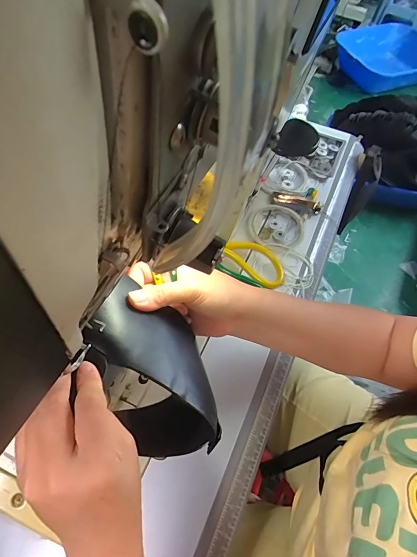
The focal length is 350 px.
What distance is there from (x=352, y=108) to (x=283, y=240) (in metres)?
1.442

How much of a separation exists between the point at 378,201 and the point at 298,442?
141.3 centimetres

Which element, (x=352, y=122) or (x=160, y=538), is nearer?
(x=160, y=538)

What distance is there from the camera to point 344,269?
149.2cm

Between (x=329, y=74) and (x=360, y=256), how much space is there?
1.493 metres

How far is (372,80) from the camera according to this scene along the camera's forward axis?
213.4cm

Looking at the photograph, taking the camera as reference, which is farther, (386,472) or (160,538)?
(160,538)

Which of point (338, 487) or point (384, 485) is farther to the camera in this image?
point (338, 487)

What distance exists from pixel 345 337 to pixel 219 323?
0.159 m

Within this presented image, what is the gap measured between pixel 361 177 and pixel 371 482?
1.970 ft

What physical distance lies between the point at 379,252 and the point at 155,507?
4.948 feet

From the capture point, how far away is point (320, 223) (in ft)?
1.950

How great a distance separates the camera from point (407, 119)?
1.463 metres

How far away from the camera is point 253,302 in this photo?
318 mm

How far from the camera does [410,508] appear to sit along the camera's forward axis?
25.1cm

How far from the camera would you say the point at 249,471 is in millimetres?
403

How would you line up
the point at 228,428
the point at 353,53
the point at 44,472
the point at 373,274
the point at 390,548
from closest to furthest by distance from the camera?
the point at 44,472
the point at 390,548
the point at 228,428
the point at 373,274
the point at 353,53

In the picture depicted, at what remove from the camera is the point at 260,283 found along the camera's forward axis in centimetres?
51.2

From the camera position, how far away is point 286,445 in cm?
57.8

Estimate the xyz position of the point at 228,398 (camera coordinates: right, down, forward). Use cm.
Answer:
(2.4, 14.5, 42.3)

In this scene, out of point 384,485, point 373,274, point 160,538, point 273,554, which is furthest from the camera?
point 373,274

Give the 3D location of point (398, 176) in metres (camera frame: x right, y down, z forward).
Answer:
(0.802, -0.429, 1.479)

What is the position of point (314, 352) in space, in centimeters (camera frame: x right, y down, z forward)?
(11.6, 8.1, 38.4)
